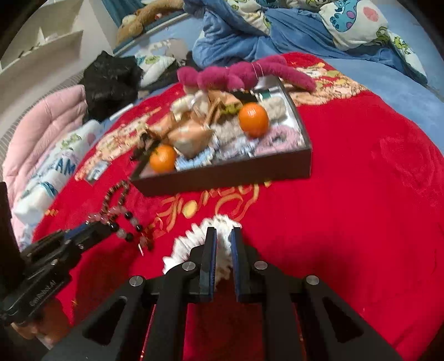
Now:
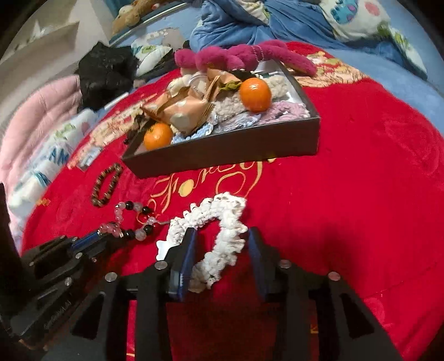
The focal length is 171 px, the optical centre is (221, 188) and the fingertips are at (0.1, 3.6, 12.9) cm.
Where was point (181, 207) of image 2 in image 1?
[184, 226]
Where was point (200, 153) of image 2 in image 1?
[202, 178]
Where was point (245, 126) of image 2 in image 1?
[243, 153]
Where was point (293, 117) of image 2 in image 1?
[287, 145]
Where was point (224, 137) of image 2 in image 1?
[223, 167]
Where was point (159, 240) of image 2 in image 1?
[164, 256]
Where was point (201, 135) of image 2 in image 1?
[202, 159]
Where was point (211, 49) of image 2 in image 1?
[212, 70]
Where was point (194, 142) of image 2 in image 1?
[197, 170]
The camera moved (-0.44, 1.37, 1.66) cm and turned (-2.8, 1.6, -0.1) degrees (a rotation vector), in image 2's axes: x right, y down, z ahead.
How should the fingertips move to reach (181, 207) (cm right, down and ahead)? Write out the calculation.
In image 1: (184, 226)
Lens distortion: too large to triangulate
Estimated depth ≈ 15.3 cm
Right of the camera = (x − centre x) × depth ÷ focal length = (181 − 221) × 15.3 ÷ 171 = -3.6 cm
Down from the camera = (y − centre y) × depth ÷ focal length = (207 − 188) × 15.3 ÷ 171 = 1.7 cm
Offset = (right, down, depth) − fingertips = (-3.6, 1.7, 15.3) − (0.1, 3.6, 12.9) = (-3.7, -1.9, 2.4) cm
If I closed now, would that point be between the fingertips? no
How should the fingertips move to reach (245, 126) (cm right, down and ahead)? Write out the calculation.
In image 1: (243, 153)
Lens distortion: too large to triangulate
Estimated depth ≈ 15.3 cm
Right of the camera ≈ 2.3 cm
Down from the camera ≈ -5.9 cm
Offset = (right, down, depth) − fingertips = (2.3, -5.9, 15.3) − (0.1, 3.6, 12.9) = (2.2, -9.5, 2.4) cm
If I closed now, would that point be between the fingertips? no
